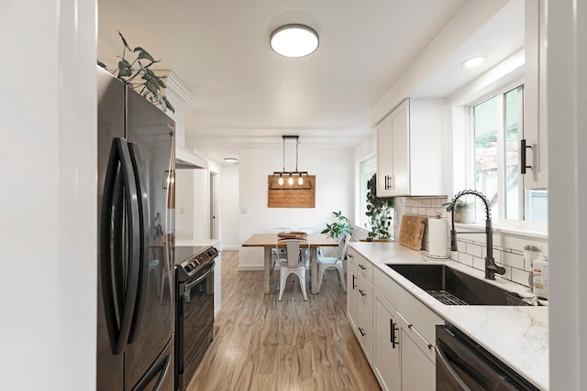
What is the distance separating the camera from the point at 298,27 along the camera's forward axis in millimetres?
1644

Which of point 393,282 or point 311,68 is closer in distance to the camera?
point 393,282

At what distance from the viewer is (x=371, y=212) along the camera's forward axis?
12.0 feet

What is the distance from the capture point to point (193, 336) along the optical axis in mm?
2123

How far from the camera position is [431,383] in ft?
4.03

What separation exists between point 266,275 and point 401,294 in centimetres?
274

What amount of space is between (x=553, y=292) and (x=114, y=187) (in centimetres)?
106

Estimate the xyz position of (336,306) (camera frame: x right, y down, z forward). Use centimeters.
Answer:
(56, 145, 355)

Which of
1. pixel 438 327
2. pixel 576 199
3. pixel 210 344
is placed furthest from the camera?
pixel 210 344

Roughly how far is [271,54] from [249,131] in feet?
7.70

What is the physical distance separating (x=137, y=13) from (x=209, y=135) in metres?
2.94

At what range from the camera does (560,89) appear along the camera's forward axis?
1.12ft

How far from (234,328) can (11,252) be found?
2.96 m

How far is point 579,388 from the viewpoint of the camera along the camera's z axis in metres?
0.32

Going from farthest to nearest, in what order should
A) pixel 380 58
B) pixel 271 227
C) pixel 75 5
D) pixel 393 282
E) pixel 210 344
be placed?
pixel 271 227 → pixel 210 344 → pixel 380 58 → pixel 393 282 → pixel 75 5

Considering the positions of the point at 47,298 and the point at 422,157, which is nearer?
the point at 47,298

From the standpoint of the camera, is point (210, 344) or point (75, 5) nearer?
point (75, 5)

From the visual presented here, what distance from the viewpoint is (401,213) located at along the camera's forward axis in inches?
124

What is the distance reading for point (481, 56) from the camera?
1647mm

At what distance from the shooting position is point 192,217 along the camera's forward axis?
3.83 metres

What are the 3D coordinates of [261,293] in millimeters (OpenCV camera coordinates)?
(-478, 1482, 4094)

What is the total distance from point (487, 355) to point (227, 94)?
278cm

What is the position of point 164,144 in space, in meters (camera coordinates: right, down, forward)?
(-0.62, -0.25, 1.31)
